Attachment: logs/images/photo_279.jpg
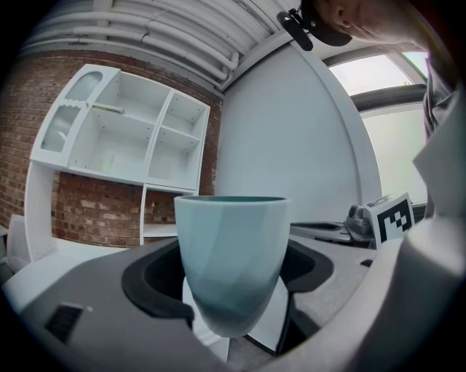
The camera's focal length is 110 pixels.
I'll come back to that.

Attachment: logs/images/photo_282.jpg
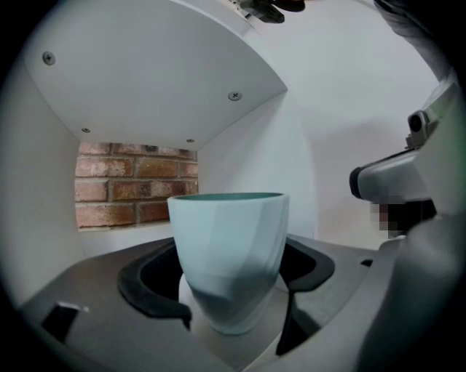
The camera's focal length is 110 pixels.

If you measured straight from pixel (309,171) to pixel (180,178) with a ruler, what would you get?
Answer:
31.0 cm.
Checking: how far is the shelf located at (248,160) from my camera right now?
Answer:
13.9 cm.
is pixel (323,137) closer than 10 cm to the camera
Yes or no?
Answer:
No.
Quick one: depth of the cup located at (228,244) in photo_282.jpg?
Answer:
5.3 cm.
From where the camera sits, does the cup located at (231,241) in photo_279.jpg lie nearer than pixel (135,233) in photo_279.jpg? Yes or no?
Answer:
Yes.
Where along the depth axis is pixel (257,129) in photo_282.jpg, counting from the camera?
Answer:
12.5 cm.
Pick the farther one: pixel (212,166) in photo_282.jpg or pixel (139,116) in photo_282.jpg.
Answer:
Pixel (212,166) in photo_282.jpg.
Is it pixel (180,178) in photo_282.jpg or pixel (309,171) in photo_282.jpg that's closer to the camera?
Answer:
Pixel (309,171) in photo_282.jpg.
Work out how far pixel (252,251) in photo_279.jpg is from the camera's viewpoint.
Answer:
5.5 cm.
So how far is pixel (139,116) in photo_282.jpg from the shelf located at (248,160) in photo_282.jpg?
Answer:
17.4 cm.
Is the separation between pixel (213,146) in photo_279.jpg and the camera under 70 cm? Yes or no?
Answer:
No.
